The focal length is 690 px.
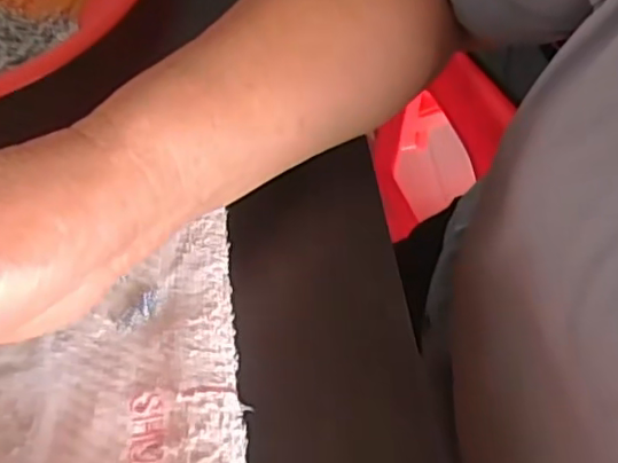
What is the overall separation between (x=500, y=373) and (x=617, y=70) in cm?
15.3

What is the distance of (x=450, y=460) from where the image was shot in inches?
15.81

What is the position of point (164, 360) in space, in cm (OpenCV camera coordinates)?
(-5.5, 4.8, 27.6)

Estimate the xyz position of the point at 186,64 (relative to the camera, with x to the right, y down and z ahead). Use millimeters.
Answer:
(-44, -60, 245)

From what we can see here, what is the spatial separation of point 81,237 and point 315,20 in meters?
0.126

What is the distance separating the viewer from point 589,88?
0.784 feet

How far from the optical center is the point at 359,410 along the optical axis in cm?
40.2

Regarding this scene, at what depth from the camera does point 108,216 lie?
21.0cm

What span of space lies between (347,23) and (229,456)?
16.9 centimetres

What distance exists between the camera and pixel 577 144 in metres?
0.246

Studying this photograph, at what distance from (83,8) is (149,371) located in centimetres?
21.3

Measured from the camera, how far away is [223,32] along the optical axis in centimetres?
26.2

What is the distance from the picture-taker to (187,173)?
23.6 centimetres

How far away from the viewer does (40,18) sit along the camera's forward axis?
38.0 cm

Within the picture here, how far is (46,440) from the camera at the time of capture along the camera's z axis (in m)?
0.273

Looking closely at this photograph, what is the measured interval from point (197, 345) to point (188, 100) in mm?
97

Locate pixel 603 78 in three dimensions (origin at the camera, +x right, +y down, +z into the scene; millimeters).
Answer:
(103, -53, 232)
